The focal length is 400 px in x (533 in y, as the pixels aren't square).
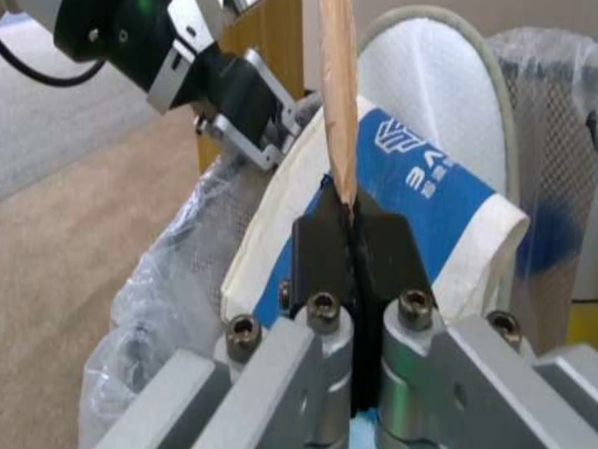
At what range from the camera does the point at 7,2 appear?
20.2 centimetres

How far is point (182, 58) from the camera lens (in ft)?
0.694

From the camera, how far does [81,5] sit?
197 mm

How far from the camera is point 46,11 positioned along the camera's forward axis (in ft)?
0.655

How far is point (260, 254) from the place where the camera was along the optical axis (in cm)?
15.1

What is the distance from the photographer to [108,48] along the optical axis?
0.215m

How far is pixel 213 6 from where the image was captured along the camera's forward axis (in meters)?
0.219

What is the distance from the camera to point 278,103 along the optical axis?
23.1cm
